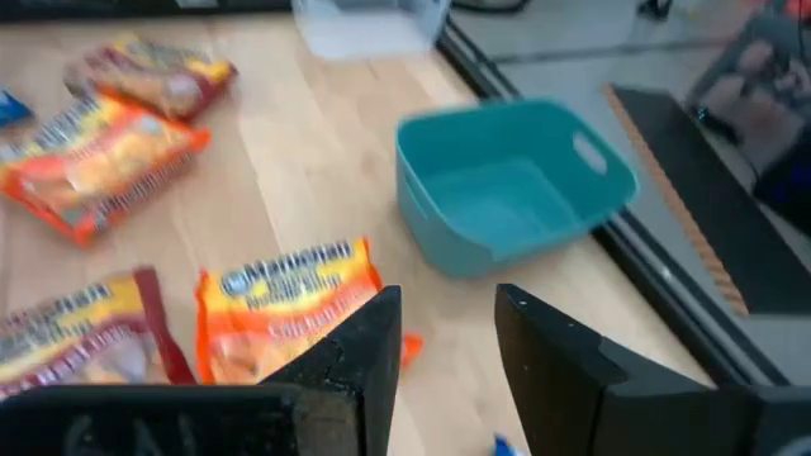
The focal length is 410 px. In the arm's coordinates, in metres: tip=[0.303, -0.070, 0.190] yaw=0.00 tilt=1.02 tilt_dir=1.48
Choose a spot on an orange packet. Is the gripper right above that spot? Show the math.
Orange packet: pixel (274, 303)
Where the gripper would land: (376, 446)
Gap right in the image ≈ -0.078 m
Gap up in the image ≈ 0.083 m
Image right, in the arm's axes = (cos(yaw), sin(yaw)) = (cos(0.00), sin(0.00)) = (1.000, 0.000)
Image up, in the arm's axes = (-sin(yaw), cos(yaw)) = (0.000, 1.000)
Move = gap right * image right + gap up * image up = -0.078 * (1.000, 0.000) + 0.083 * (0.000, 1.000) = (-0.078, 0.083) m
Target = tip + move = (0.303, -0.070) + (-0.078, 0.083) = (0.225, 0.013) m
Distance to move = sqrt((-0.078)^2 + 0.083^2) = 0.114 m
Lined up (within 0.02 m)? 0.114 >= 0.02, so no
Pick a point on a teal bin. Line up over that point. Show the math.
Teal bin: pixel (513, 179)
Where the gripper would land: (376, 446)
Gap right in the image ≈ 0.138 m
Gap up in the image ≈ 0.268 m
Image right, in the arm's axes = (cos(yaw), sin(yaw)) = (cos(0.00), sin(0.00)) = (1.000, 0.000)
Image up, in the arm's axes = (-sin(yaw), cos(yaw)) = (0.000, 1.000)
Move = gap right * image right + gap up * image up = 0.138 * (1.000, 0.000) + 0.268 * (0.000, 1.000) = (0.138, 0.268) m
Target = tip + move = (0.303, -0.070) + (0.138, 0.268) = (0.441, 0.198) m
Distance to move = sqrt(0.138^2 + 0.268^2) = 0.301 m
Already lined up (within 0.02 m)? 0.301 >= 0.02, so no
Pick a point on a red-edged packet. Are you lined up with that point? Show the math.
Red-edged packet: pixel (167, 76)
Where the gripper would land: (376, 446)
Gap right in the image ≈ -0.224 m
Gap up in the image ≈ 0.310 m
Image right, in the arm's axes = (cos(yaw), sin(yaw)) = (cos(0.00), sin(0.00)) = (1.000, 0.000)
Image up, in the arm's axes = (-sin(yaw), cos(yaw)) = (0.000, 1.000)
Move = gap right * image right + gap up * image up = -0.224 * (1.000, 0.000) + 0.310 * (0.000, 1.000) = (-0.224, 0.310) m
Target = tip + move = (0.303, -0.070) + (-0.224, 0.310) = (0.079, 0.240) m
Distance to move = sqrt((-0.224)^2 + 0.310^2) = 0.382 m
Lined up (within 0.02 m)? 0.382 >= 0.02, so no
